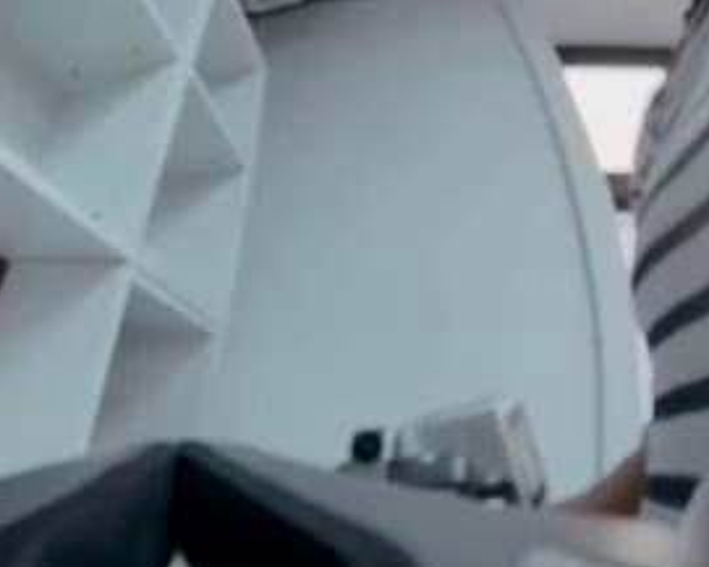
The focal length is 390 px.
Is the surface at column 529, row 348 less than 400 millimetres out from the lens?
no
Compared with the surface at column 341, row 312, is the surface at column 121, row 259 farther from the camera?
no
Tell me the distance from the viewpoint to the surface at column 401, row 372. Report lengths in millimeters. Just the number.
936
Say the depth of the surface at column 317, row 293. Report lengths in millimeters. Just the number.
1015
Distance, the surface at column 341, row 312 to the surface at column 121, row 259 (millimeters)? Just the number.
664
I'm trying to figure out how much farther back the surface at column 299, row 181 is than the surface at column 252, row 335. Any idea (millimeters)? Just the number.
155
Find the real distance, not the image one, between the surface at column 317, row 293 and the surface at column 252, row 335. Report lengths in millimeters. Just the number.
195
